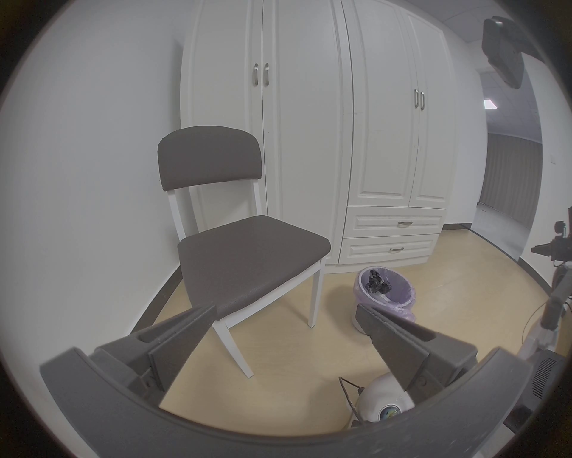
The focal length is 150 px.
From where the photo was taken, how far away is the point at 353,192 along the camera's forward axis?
711 millimetres

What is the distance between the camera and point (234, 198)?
2.334ft

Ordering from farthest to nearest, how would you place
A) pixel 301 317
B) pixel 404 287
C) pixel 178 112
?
pixel 178 112 > pixel 301 317 > pixel 404 287

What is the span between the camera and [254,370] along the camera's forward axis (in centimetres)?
44.2

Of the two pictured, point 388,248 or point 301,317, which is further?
point 388,248

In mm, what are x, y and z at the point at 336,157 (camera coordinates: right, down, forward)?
(227, -327, 642)

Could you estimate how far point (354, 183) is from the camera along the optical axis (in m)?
0.693

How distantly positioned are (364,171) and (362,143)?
13.3cm

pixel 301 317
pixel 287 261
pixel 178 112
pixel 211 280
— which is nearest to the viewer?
pixel 211 280

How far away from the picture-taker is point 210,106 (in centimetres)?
52.9

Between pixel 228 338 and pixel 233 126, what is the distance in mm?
754

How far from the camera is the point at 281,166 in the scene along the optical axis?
0.660m

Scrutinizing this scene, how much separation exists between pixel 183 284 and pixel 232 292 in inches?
32.83

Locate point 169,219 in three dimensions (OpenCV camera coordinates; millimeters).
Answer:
(-713, -59, 803)

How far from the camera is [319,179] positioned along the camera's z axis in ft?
2.252

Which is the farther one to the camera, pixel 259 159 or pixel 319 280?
pixel 259 159

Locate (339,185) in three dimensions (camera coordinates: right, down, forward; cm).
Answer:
(25.5, -20.9, 69.8)

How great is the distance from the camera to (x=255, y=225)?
0.558 metres

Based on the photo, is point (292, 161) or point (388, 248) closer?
point (292, 161)

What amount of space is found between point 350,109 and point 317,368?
1065mm

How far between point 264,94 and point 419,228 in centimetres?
113.8

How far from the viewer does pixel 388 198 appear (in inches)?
28.39

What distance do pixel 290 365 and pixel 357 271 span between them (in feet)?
2.291
